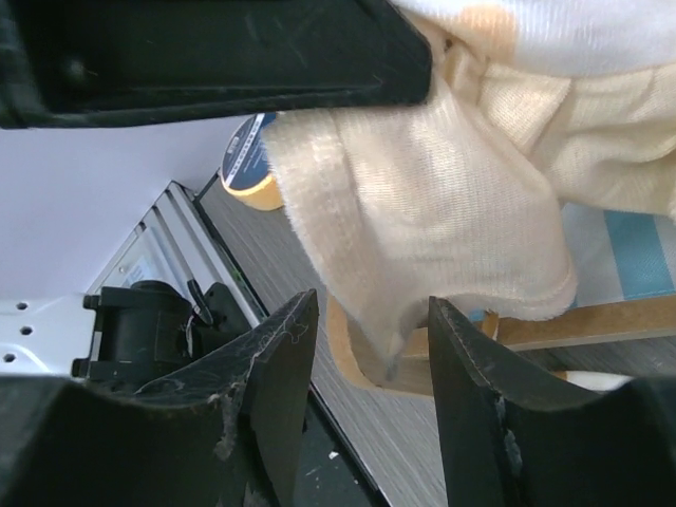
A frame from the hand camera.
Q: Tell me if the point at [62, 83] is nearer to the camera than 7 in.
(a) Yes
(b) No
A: (a)
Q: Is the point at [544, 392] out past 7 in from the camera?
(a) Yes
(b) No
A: (b)
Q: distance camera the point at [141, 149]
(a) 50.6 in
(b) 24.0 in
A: (b)
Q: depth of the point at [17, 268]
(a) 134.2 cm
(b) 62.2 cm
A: (b)
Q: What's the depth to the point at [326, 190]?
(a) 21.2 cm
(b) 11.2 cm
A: (b)
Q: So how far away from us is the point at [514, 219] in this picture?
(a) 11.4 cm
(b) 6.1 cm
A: (a)
